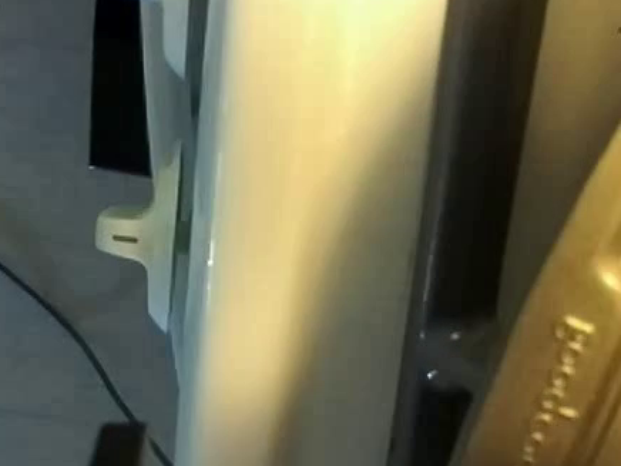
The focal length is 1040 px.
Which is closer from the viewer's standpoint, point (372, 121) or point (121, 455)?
point (121, 455)

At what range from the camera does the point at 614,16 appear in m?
0.219

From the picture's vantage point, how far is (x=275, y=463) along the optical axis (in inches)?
9.76

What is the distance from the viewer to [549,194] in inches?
9.01

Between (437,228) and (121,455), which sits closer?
(121,455)

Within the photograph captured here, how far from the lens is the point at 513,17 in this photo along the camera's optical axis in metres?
0.217

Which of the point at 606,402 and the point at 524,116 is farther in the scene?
the point at 524,116

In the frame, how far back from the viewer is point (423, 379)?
23.8 cm

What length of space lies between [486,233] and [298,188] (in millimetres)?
42

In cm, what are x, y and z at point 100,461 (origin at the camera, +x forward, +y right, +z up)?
(13.8, -2.8, -3.1)

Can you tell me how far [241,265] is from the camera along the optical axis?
0.774 feet

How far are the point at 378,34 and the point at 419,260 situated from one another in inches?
1.95

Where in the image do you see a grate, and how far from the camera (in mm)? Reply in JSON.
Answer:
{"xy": [489, 26], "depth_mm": 218}

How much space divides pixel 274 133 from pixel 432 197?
0.121ft

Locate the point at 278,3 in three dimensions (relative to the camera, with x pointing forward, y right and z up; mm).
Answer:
(222, -7, 47)

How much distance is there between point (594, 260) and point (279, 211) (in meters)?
0.091

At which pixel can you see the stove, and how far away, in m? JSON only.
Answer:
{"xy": [321, 166], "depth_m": 0.230}

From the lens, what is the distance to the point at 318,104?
22.7 cm

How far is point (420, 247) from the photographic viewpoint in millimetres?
235
